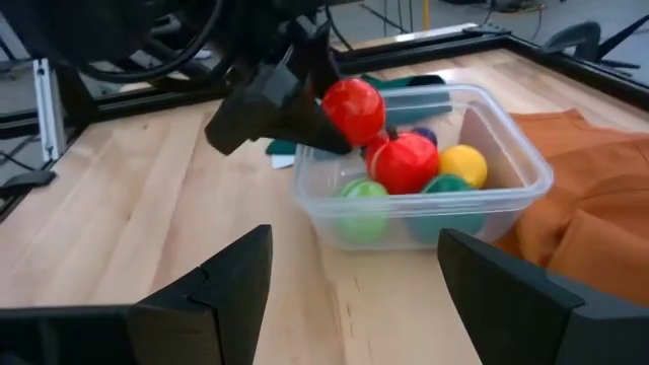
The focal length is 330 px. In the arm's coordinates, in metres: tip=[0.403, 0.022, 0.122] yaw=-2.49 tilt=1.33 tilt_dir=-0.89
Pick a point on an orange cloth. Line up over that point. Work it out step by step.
Orange cloth: pixel (578, 233)
Going straight down, the gripper lands: below the picture
Gap right in the picture ≈ 0.118 m
Gap up in the picture ≈ 0.049 m
Picture right, in the arm's axes = (cos(yaw), sin(yaw)) = (cos(-2.49), sin(-2.49)) = (-0.795, -0.606)
Picture up, in the arm's axes = (-sin(yaw), cos(yaw)) = (0.606, -0.795)
Move = gap right × picture right + gap up × picture up = 0.118 × (-0.795, -0.606) + 0.049 × (0.606, -0.795) = (-0.064, -0.110) m
New position = tip + move = (0.403, 0.022) + (-0.064, -0.110) = (0.339, -0.088) m
Distance to move = √((-0.064)² + (-0.110)²) = 0.127 m
Already lined up (within 0.02 m)? 0.127 ≥ 0.02, so no
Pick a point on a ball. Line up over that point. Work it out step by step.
Ball: pixel (462, 162)
Going straight down, the gripper lands: below the picture
Gap right in the picture ≈ 0.095 m
Gap up in the picture ≈ 0.153 m
Picture right, in the arm's axes = (cos(yaw), sin(yaw)) = (cos(-2.49), sin(-2.49)) = (-0.795, -0.606)
Picture up, in the arm's axes = (-sin(yaw), cos(yaw)) = (0.606, -0.795)
Move = gap right × picture right + gap up × picture up = 0.095 × (-0.795, -0.606) + 0.153 × (0.606, -0.795) = (0.017, -0.179) m
New position = tip + move = (0.403, 0.022) + (0.017, -0.179) = (0.420, -0.157) m
Distance to move = √(0.017² + (-0.179)²) = 0.180 m
Already lined up (within 0.02 m)? 0.180 ≥ 0.02, so no
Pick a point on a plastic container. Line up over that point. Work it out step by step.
Plastic container: pixel (456, 110)
Going straight down, the gripper lands: below the picture
Gap right in the picture ≈ 0.119 m
Gap up in the picture ≈ 0.241 m
Picture right, in the arm's axes = (cos(yaw), sin(yaw)) = (cos(-2.49), sin(-2.49)) = (-0.795, -0.606)
Picture up, in the arm's axes = (-sin(yaw), cos(yaw)) = (0.606, -0.795)
Move = gap right × picture right + gap up × picture up = 0.119 × (-0.795, -0.606) + 0.241 × (0.606, -0.795) = (0.051, -0.264) m
New position = tip + move = (0.403, 0.022) + (0.051, -0.264) = (0.454, -0.242) m
Distance to move = √(0.051² + (-0.264)²) = 0.269 m
Already lined up (within 0.02 m)? 0.269 ≥ 0.02, so no
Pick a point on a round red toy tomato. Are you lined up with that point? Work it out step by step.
Round red toy tomato: pixel (352, 104)
Going straight down, the gripper lands: below the picture
Gap right in the picture ≈ 0.010 m
Gap up in the picture ≈ 0.160 m
Picture right, in the arm's axes = (cos(yaw), sin(yaw)) = (cos(-2.49), sin(-2.49)) = (-0.795, -0.606)
Picture up, in the arm's axes = (-sin(yaw), cos(yaw)) = (0.606, -0.795)
Move = gap right × picture right + gap up × picture up = 0.010 × (-0.795, -0.606) + 0.160 × (0.606, -0.795) = (0.089, -0.133) m
New position = tip + move = (0.403, 0.022) + (0.089, -0.133) = (0.492, -0.111) m
Distance to move = √(0.089² + (-0.133)²) = 0.160 m
Lined up (within 0.02 m)? 0.160 ≥ 0.02, so no
